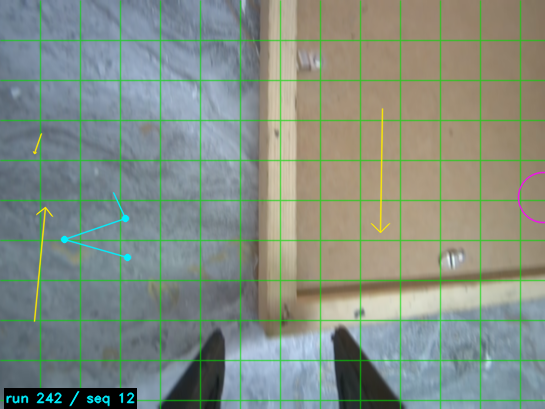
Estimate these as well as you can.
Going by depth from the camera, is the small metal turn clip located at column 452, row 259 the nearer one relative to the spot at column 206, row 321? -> nope
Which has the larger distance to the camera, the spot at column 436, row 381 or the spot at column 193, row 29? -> the spot at column 436, row 381
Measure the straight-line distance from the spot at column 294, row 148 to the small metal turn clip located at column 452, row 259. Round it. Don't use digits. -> twelve centimetres
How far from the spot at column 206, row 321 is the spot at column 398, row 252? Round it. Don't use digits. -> eleven centimetres
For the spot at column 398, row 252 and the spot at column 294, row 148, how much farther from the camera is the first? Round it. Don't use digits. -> two centimetres
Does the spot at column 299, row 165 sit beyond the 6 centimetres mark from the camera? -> yep
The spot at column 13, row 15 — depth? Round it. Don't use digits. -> ten centimetres
